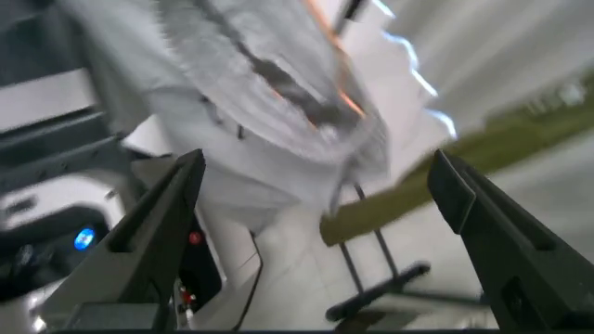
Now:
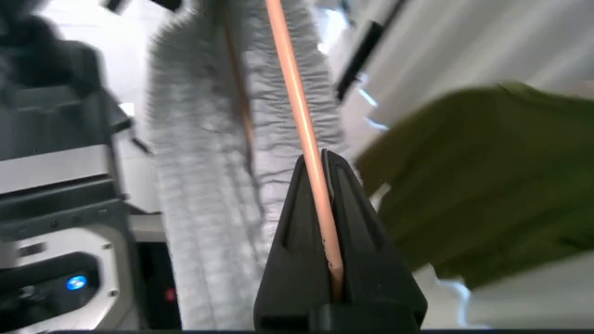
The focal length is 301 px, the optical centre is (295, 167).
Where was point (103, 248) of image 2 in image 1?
[107, 196]
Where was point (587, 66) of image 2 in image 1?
out of view
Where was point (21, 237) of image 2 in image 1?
[5, 191]
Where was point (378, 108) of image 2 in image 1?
[396, 17]
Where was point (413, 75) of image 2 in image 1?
out of view
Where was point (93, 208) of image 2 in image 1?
[85, 150]
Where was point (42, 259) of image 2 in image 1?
[35, 214]
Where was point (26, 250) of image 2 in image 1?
[15, 208]
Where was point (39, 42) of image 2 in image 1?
out of view
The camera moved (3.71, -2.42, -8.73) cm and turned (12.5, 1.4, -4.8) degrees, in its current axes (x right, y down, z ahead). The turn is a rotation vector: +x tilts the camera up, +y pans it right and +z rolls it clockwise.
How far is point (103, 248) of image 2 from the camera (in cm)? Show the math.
Match in image 1: (107, 196)
Lens distortion: small
With the camera's turn undone = (107, 196) rotated by (-12.5, -1.4, 4.8) degrees = (84, 248)
Shift in x = 84 − 103 = -19 px
Pixels from centre = 84 − 295 = -211 px
Depth = (focal length × move right − pixels from centre × move ahead) / shift = (301 × 3.71 − (-211) × (-8.73)) / (-19) = (1116.71 − 1842.03) / (-19) = -725.32 / (-19) = 38.2 cm
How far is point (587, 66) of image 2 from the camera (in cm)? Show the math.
Match in image 1: out of view, so can't triangulate
Depth ≈ 78.4 cm
